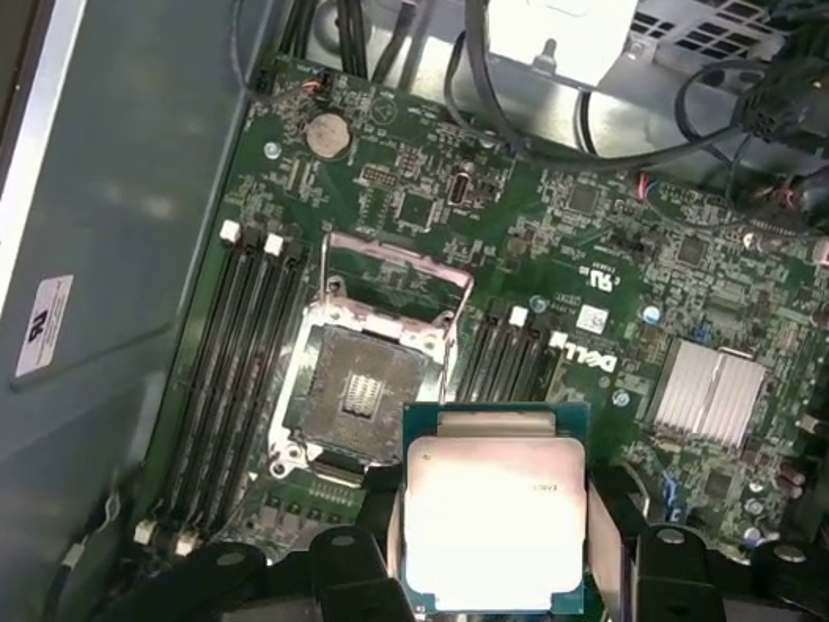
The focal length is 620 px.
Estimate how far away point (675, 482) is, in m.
0.311
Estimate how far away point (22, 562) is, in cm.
22.5
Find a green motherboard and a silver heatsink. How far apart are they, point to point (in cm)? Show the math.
Green motherboard: at (596, 292), depth ≈ 30.4 cm
Silver heatsink: at (711, 389), depth ≈ 30.0 cm
Gap in the image plane ≈ 7.2 cm
Depth gap = 30.4 - 30.0 = 0.4 cm
Distance = √(gap in the image plane² + depth gap²) = √(7.2² + 0.4²) = 7.2 cm
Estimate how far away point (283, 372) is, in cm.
30.2
